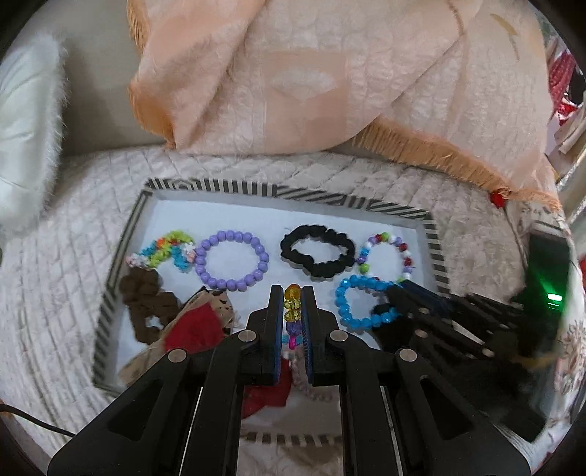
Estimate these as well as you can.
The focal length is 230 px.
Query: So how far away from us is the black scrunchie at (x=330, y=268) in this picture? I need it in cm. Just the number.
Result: 21.0
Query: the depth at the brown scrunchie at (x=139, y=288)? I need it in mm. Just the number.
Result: 171
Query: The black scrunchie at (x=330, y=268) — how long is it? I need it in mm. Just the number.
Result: 72
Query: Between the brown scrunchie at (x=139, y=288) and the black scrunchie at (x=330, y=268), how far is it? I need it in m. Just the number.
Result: 0.181
